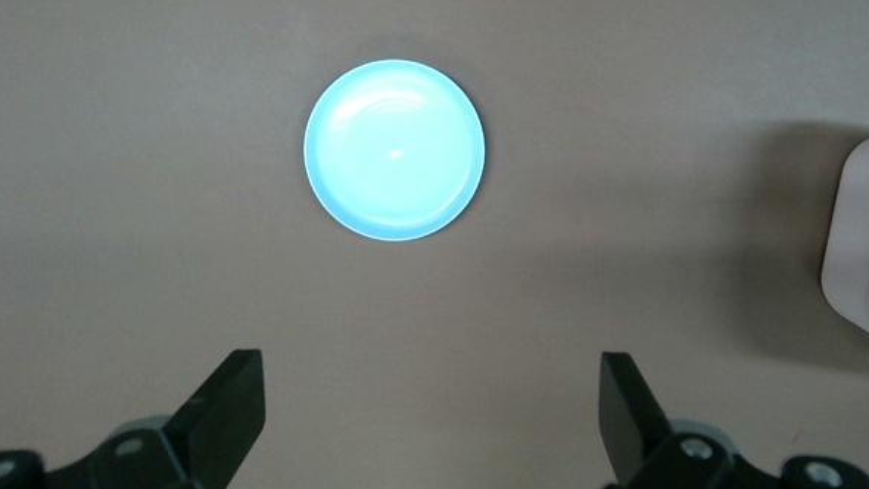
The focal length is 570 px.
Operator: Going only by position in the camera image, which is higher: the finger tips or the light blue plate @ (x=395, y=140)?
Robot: The light blue plate @ (x=395, y=140) is higher in the camera image.
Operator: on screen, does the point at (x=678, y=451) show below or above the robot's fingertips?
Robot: The point at (x=678, y=451) appears below the robot's fingertips in the camera image.
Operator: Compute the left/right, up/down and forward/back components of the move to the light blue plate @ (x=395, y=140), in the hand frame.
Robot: Go 6.5 cm left, 5.3 cm up and 43.7 cm forward.
